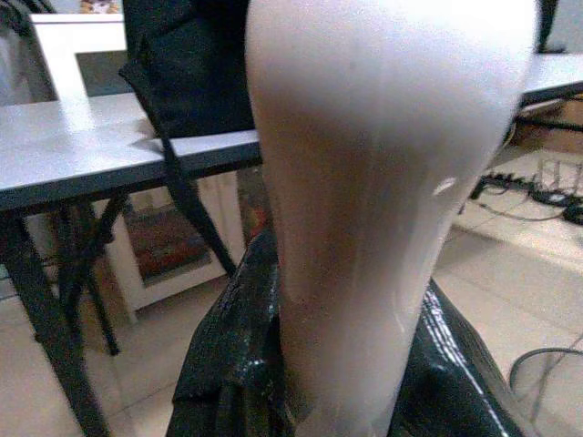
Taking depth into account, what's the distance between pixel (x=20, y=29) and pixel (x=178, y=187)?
Around 898 millimetres, point to point.
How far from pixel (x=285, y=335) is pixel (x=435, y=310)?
Straight line: 25 millimetres.
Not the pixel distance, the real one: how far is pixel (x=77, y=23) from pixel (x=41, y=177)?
Close to 656 millimetres.
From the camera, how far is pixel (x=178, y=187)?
350 millimetres, roughly.
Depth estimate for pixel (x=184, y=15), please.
Pixel (x=184, y=15) sits about 336 millimetres away.
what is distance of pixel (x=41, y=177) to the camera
Roughly 353 millimetres from the viewpoint.
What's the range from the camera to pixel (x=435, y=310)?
About 60 millimetres from the camera.
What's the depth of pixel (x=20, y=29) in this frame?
Depth: 895 millimetres.
